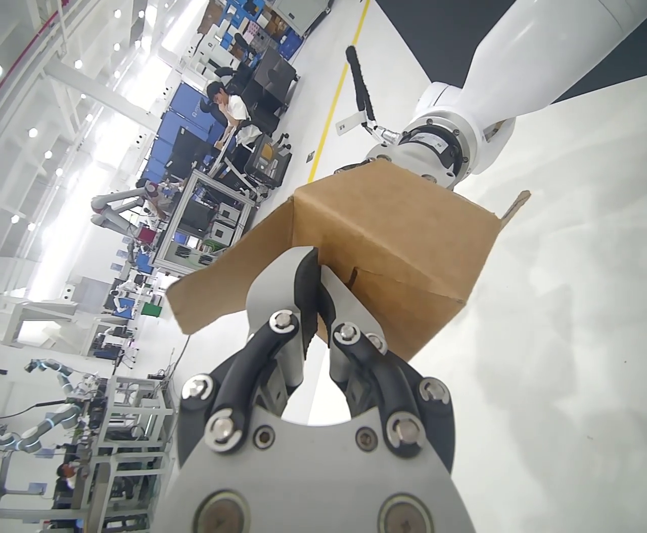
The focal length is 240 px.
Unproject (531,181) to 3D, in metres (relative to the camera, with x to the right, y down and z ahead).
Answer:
(0.350, -0.142, 0.370)

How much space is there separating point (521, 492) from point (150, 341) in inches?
301.39

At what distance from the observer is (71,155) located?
580.2 cm

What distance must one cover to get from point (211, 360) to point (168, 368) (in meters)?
1.994

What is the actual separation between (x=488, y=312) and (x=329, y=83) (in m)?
3.504

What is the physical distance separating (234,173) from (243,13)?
19.423 ft

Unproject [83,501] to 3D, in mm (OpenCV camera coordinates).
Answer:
(-2831, 2834, 2505)

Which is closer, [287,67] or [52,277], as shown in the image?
[287,67]

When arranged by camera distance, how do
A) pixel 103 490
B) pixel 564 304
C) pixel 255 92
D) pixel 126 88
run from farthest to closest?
pixel 126 88 → pixel 255 92 → pixel 103 490 → pixel 564 304

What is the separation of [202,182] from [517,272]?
325.6 cm

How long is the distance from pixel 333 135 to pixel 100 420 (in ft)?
13.813

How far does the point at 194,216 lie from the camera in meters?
3.317

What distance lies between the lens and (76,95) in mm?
5391

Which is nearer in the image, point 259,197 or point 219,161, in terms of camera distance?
point 219,161

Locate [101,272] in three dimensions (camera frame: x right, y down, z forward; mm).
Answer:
(-6127, 78, 6619)

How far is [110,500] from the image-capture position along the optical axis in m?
2.849

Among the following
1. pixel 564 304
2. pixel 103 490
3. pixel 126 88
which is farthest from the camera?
pixel 126 88

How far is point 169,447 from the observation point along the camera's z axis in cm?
286.4

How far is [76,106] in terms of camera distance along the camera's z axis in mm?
5714

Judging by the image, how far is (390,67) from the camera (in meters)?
2.023

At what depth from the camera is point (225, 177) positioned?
10.265 feet

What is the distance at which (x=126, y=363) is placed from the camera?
7.188 metres

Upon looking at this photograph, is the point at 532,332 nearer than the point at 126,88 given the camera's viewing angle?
Yes
